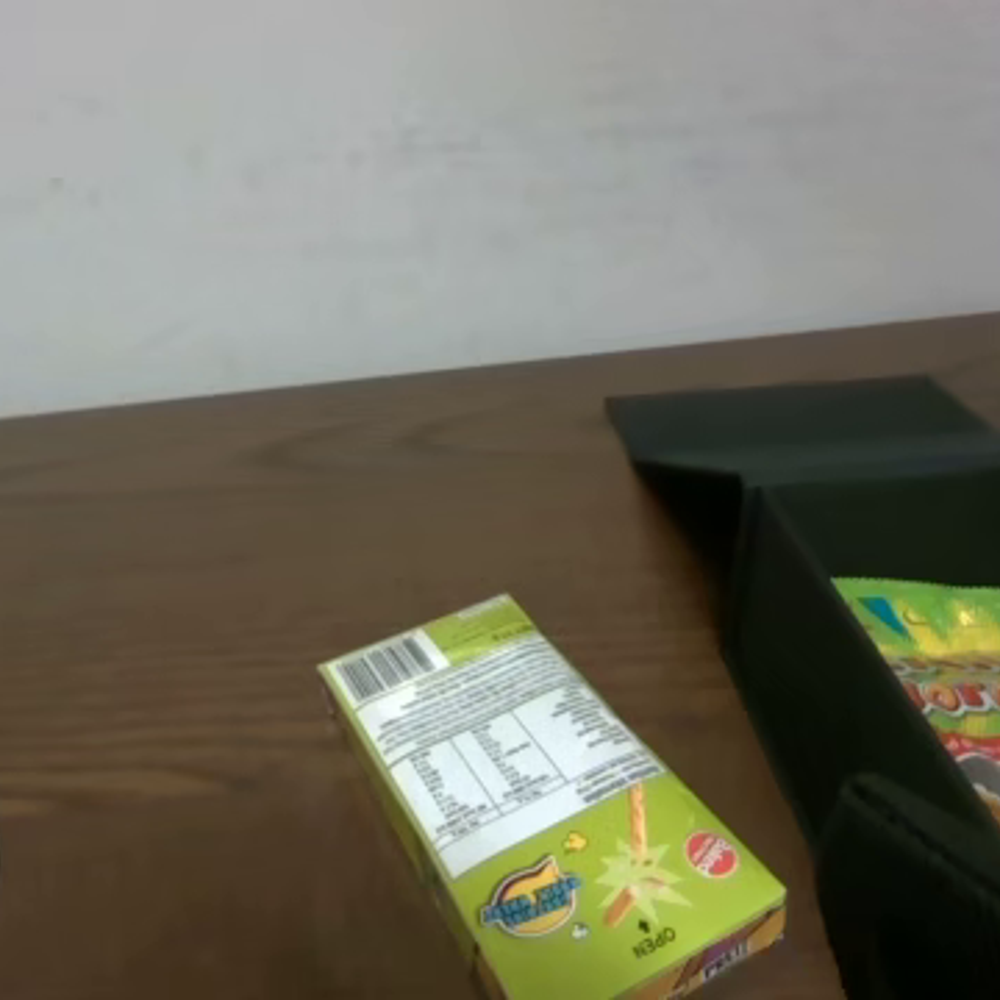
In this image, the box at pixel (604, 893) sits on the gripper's right.
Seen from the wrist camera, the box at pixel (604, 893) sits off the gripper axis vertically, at 5.0 in down.
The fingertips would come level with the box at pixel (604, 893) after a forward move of 3.9 in.
